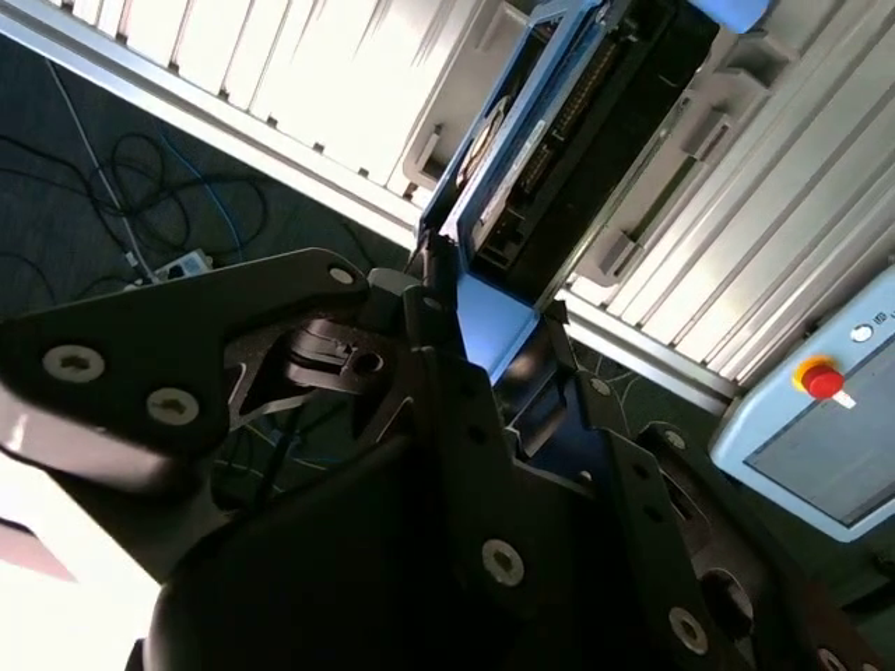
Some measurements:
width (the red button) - 2.9 cm
